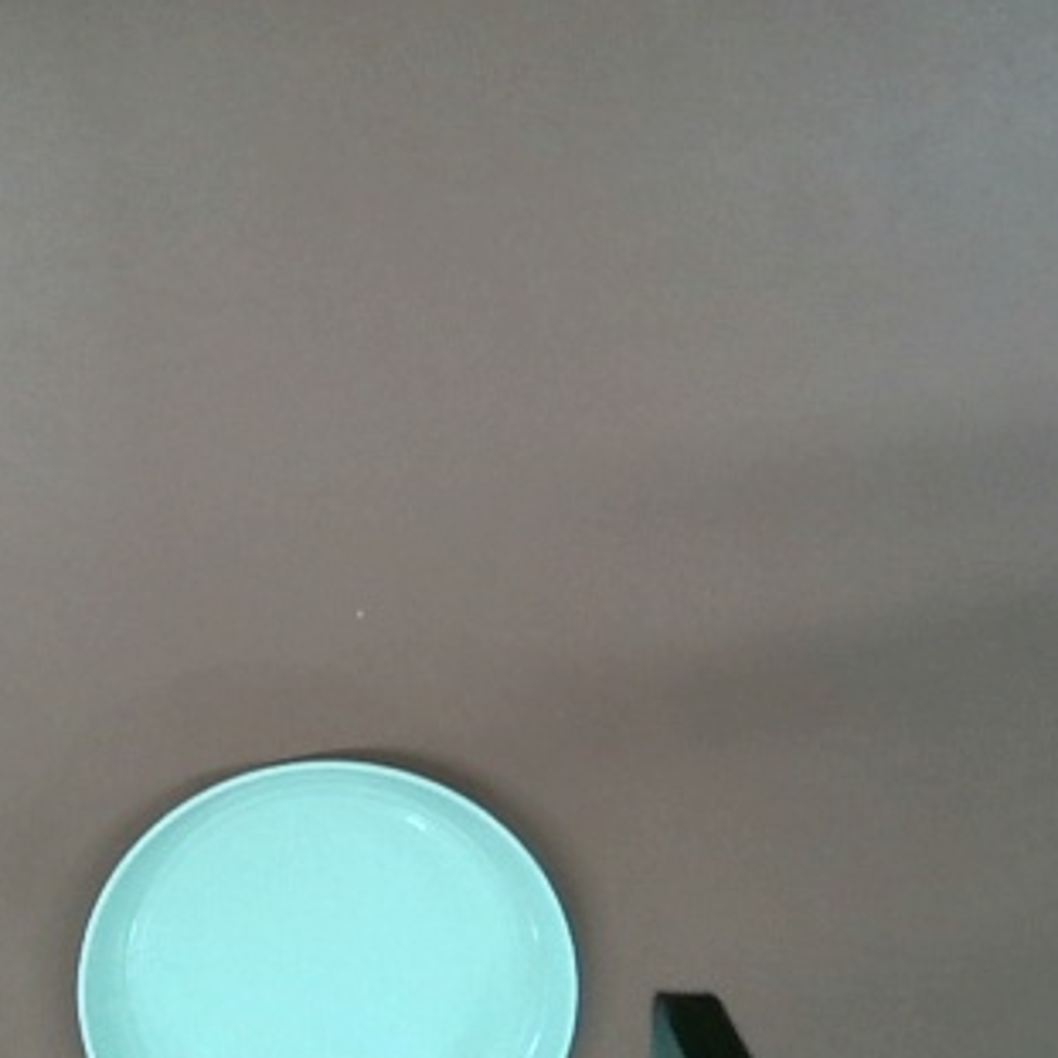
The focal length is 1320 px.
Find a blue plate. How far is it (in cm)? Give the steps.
Pixel: (331, 961)
Endpoints: (79, 991), (576, 991)
Apparent size = 576 - 79 = 497 px
Real size ≈ 19.8 cm
Distance from the camera = focal length · real size / apparent size = 1320 · 19.8 / 497 = 52.6 cm
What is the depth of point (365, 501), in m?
0.51
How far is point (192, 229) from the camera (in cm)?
49.5
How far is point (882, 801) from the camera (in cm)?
53.3
